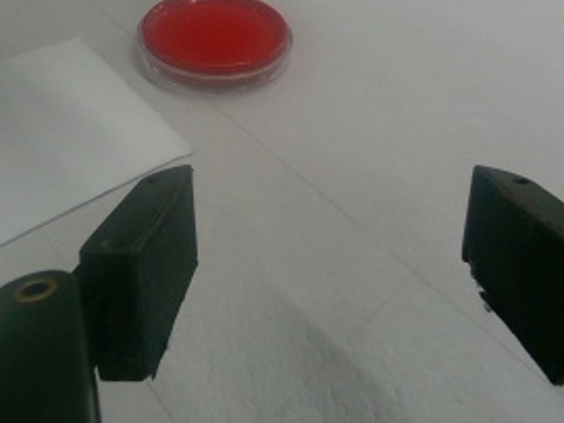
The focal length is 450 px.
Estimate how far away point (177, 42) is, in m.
0.23
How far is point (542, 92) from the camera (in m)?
0.25
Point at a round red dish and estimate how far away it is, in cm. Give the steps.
Position in the image: (213, 34)
Opposite edges: (140, 38), (290, 38)
Apparent span = 290 - 140 = 150 px
True span ≈ 7.4 cm
Depth = focal length * true span / apparent span = 450 * 7.4 / 150 = 22.2 cm
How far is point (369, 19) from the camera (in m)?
0.28
